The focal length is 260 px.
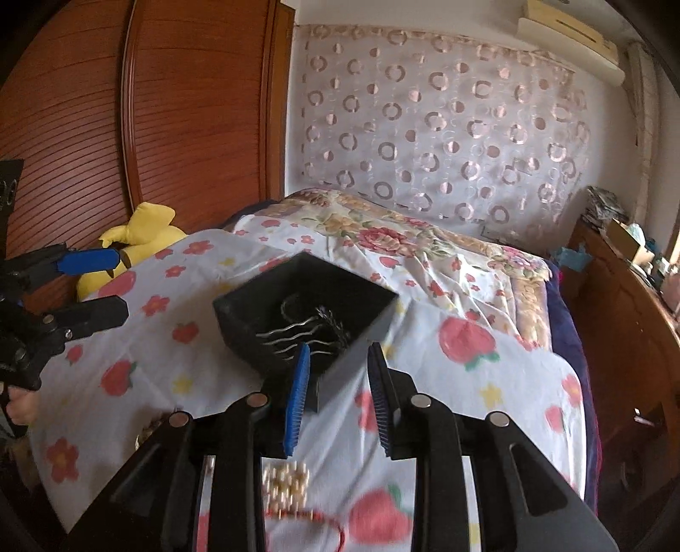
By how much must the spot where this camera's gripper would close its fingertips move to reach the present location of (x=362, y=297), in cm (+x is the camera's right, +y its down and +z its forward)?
(2.4, -2.5, 14.0)

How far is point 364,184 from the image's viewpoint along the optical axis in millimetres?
1994

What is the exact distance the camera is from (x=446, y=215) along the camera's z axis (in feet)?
6.054

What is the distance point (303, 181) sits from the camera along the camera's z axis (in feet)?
7.168

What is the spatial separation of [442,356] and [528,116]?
6.346 ft

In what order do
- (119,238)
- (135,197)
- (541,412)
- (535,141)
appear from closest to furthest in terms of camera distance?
(541,412), (119,238), (135,197), (535,141)

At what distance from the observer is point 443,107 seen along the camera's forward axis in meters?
1.407

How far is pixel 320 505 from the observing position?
5.41 inches

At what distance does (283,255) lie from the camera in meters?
0.394

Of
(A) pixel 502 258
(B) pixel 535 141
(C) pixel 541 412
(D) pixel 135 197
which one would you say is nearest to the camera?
(C) pixel 541 412

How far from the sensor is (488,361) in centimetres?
25.4

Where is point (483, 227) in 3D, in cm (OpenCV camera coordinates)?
(112.0, -45.6, 176.1)

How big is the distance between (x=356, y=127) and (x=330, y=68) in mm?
575

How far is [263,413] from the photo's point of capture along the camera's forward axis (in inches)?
2.77

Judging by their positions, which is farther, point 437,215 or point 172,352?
point 437,215

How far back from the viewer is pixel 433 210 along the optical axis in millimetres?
1871

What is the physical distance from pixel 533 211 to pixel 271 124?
1820 mm

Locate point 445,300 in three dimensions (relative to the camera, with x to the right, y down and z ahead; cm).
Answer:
(32.0, 4.3, 73.8)

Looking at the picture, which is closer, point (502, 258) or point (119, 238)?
point (119, 238)

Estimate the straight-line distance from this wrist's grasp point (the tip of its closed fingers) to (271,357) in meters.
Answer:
0.077

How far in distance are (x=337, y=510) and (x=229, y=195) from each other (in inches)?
47.39

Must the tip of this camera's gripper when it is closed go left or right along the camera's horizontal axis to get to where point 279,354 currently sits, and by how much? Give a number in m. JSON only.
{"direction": "left", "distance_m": 0.043}

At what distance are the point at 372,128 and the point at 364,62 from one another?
56.5 cm

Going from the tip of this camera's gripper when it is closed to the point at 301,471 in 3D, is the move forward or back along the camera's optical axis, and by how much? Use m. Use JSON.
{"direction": "forward", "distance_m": 0.027}

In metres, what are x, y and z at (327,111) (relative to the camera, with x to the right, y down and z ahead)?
(-0.088, -1.399, 1.747)

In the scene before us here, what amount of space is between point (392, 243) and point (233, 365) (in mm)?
923

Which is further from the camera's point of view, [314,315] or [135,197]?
[135,197]
